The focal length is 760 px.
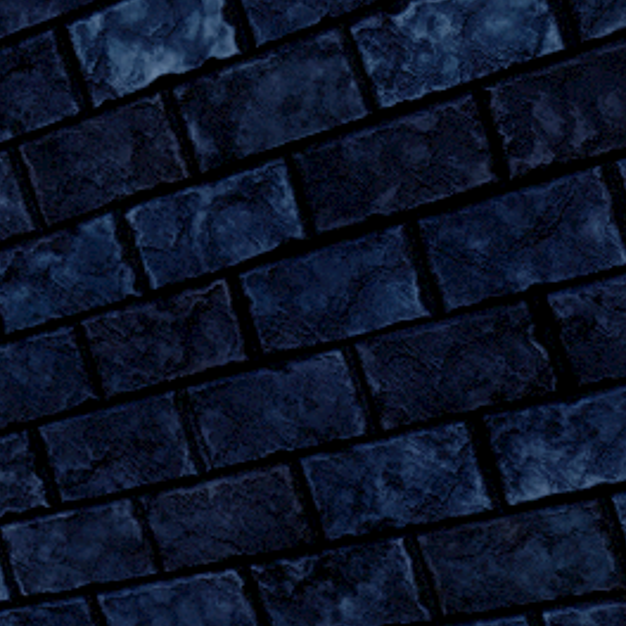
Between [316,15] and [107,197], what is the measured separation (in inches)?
22.4

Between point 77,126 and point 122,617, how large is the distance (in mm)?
1035

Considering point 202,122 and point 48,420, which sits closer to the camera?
point 202,122

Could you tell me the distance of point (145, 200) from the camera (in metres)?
1.57

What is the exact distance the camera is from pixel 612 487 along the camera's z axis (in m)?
1.34

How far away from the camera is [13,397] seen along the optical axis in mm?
1840

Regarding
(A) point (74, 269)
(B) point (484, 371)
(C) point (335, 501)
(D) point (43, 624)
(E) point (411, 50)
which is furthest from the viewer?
(D) point (43, 624)

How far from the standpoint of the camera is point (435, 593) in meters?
1.55

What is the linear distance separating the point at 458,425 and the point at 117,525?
79cm

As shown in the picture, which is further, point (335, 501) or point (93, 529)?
point (93, 529)

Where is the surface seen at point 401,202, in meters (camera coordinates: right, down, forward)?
(0.16, -0.20, 1.35)

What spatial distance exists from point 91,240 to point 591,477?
1066 mm

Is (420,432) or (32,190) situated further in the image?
(32,190)

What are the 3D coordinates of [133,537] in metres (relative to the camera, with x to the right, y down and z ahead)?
(-0.34, 0.44, 1.81)

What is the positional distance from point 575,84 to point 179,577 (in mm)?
1284

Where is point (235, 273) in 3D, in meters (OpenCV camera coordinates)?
(-0.14, -0.09, 1.53)

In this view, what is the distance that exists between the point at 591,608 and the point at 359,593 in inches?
17.6

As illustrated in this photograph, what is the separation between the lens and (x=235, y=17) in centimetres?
138

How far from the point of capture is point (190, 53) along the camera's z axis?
1436 millimetres

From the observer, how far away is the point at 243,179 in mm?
1466

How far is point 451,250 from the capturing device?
52.5 inches

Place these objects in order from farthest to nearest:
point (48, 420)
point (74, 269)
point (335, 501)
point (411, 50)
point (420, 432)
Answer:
point (48, 420)
point (74, 269)
point (335, 501)
point (420, 432)
point (411, 50)

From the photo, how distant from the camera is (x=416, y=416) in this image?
4.78 feet
